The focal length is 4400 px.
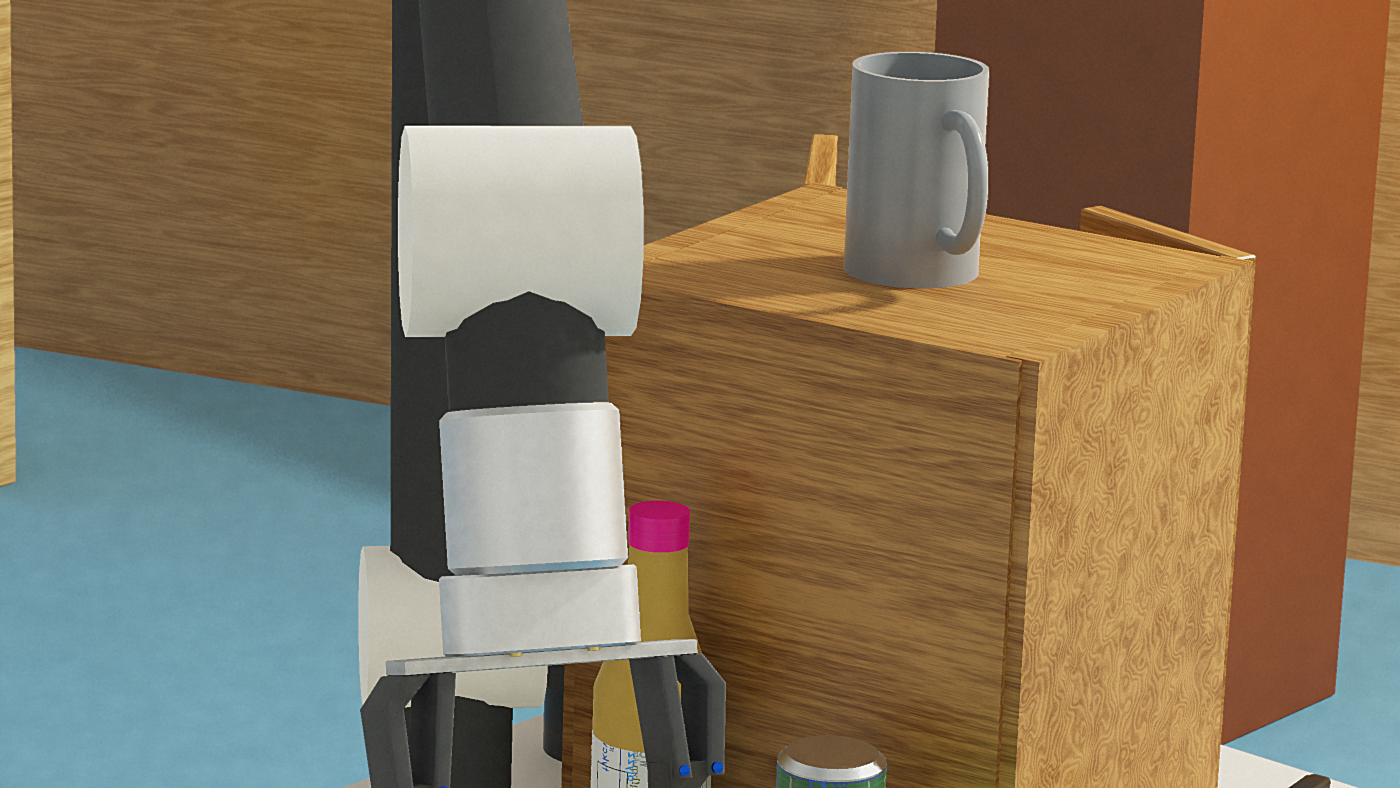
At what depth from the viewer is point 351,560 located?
5.065 metres

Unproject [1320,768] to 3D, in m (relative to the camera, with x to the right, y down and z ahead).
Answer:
(0.640, 0.386, 4.537)

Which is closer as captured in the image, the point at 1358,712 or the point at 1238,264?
the point at 1238,264

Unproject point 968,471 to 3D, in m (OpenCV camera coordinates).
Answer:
(0.129, 0.037, 2.109)

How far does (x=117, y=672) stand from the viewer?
468.8 centimetres

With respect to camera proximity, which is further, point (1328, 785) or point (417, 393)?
point (1328, 785)

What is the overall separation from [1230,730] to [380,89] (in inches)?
60.54

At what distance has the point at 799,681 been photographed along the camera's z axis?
7.184ft

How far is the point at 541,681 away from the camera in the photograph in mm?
2204

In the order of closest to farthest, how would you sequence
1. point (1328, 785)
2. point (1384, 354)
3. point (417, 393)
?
point (417, 393)
point (1328, 785)
point (1384, 354)

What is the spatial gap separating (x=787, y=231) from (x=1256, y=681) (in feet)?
7.871

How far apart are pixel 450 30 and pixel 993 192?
2678 millimetres

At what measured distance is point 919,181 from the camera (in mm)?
2186

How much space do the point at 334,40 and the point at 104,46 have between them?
337 mm

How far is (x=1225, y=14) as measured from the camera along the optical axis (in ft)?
14.085

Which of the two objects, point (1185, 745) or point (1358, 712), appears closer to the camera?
point (1185, 745)

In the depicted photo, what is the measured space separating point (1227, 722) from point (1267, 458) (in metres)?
0.282

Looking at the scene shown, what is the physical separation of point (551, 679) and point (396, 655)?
0.923 ft

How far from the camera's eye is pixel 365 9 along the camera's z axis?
18.122 ft

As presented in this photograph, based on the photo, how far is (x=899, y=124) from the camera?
217.9cm

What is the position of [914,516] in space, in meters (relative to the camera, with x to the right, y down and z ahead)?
(0.104, 0.059, 2.132)

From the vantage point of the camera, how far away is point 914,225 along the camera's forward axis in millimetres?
2192

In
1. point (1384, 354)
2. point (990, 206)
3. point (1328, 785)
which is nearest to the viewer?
point (1328, 785)
